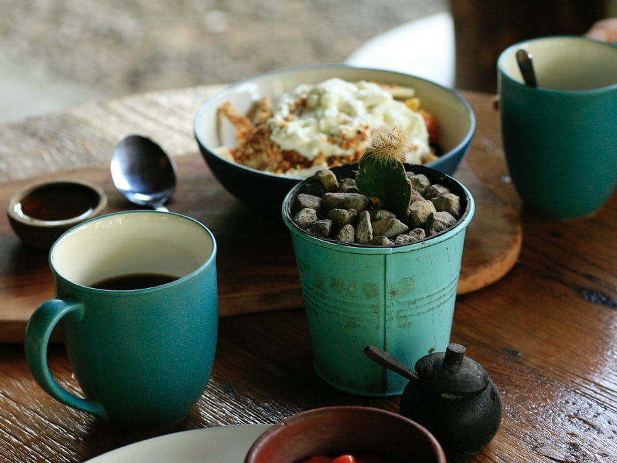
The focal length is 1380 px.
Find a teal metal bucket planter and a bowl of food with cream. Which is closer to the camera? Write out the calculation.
Teal metal bucket planter: at (380, 297), depth ≈ 71.8 cm
Bowl of food with cream: at (323, 126), depth ≈ 85.0 cm
Depths: 71.8 < 85.0
Answer: teal metal bucket planter
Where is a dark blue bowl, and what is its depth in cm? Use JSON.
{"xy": [290, 79], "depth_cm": 94.6}
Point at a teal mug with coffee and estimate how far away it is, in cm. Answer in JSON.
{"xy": [132, 317], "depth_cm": 68.9}
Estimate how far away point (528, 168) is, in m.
0.89
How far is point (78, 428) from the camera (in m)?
0.74
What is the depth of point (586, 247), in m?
0.89
